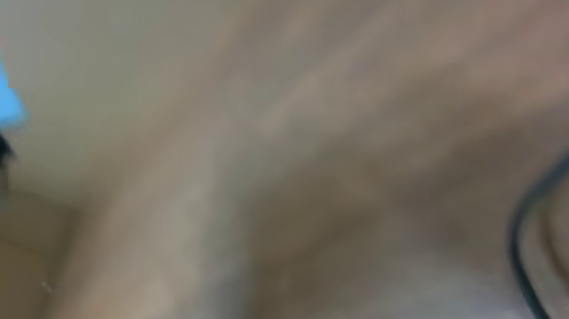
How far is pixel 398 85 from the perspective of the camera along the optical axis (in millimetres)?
324

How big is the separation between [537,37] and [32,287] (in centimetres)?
99.7

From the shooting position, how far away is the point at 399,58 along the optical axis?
13.15 inches

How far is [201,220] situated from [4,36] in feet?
1.51

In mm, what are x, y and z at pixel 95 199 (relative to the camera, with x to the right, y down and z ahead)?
(-354, 75, 933)

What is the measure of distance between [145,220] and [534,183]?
1.607ft

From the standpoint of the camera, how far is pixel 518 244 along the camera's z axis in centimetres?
22.0

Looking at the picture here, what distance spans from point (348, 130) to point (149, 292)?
298 millimetres

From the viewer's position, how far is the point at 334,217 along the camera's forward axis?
0.32m

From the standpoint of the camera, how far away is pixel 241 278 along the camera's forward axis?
386 millimetres

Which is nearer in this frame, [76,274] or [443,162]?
[443,162]

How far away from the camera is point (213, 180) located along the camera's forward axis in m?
0.50

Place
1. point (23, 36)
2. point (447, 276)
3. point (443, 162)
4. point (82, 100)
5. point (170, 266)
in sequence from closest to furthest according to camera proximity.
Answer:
1. point (447, 276)
2. point (443, 162)
3. point (170, 266)
4. point (23, 36)
5. point (82, 100)

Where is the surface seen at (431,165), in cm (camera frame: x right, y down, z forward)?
(7.3, 0.3, 27.6)

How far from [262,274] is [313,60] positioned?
0.578 ft

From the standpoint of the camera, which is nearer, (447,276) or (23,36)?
(447,276)

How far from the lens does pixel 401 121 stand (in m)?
0.31

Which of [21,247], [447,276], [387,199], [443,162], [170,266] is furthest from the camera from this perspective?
[21,247]

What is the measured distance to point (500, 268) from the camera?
22.2 centimetres

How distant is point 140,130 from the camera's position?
0.84 m

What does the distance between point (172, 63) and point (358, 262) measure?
54.1 cm

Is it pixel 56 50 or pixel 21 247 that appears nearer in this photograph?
pixel 56 50

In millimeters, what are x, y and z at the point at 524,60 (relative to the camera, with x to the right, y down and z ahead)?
(108, -45, 256)
